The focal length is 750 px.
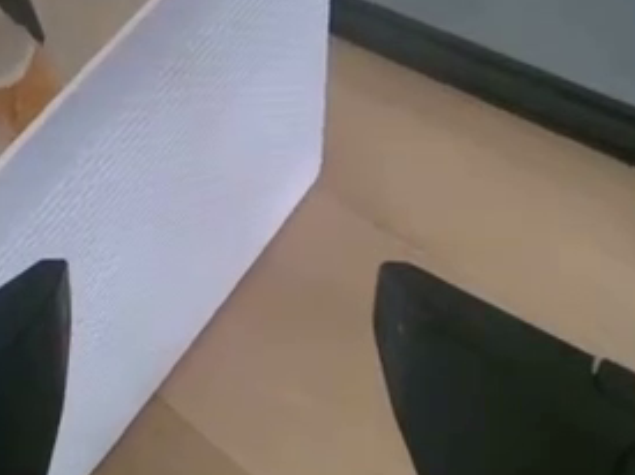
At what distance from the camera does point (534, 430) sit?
0.250ft

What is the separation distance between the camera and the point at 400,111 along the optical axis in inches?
17.84

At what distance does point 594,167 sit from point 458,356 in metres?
0.363

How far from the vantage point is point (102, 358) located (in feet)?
0.972

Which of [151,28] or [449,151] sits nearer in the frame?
[151,28]

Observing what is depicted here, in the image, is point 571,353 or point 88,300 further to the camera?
point 88,300

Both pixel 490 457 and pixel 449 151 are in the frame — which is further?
pixel 449 151

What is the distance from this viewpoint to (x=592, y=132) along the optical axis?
1.401ft

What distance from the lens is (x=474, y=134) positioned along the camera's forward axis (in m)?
0.441

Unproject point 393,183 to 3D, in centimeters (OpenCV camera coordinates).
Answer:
(3.9, -3.0, 42.9)

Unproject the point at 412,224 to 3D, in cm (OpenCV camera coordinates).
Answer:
(4.7, -0.7, 41.5)

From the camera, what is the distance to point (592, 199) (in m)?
0.416

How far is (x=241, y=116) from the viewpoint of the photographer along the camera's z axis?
0.288m

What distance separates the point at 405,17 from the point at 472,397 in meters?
0.428

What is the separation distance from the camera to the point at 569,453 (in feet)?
0.236

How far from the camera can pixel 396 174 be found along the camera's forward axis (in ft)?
1.415

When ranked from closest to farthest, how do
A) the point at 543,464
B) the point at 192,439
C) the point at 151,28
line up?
1. the point at 543,464
2. the point at 151,28
3. the point at 192,439

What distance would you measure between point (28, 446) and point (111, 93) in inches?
5.57

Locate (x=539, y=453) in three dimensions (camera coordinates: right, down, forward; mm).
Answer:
(20, 20, 76)

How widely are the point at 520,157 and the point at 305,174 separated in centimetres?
11.9

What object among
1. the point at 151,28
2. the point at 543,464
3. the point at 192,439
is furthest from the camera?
the point at 192,439

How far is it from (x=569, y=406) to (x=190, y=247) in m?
0.255

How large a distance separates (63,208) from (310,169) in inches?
7.60
